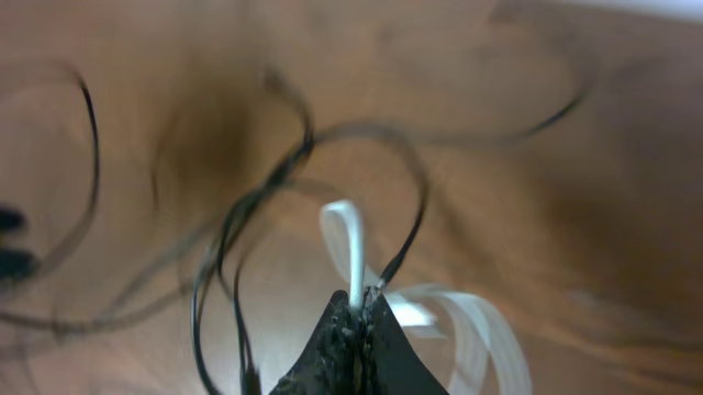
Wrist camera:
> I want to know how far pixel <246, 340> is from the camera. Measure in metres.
Approximately 0.32 m.
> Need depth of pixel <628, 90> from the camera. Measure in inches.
Approximately 12 in.
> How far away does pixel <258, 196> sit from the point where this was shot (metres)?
Approximately 0.35 m.
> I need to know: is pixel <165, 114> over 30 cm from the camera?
Yes.
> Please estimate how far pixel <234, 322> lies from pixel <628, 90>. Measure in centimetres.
Approximately 40 cm.
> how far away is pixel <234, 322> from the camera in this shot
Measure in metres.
Approximately 0.32 m.
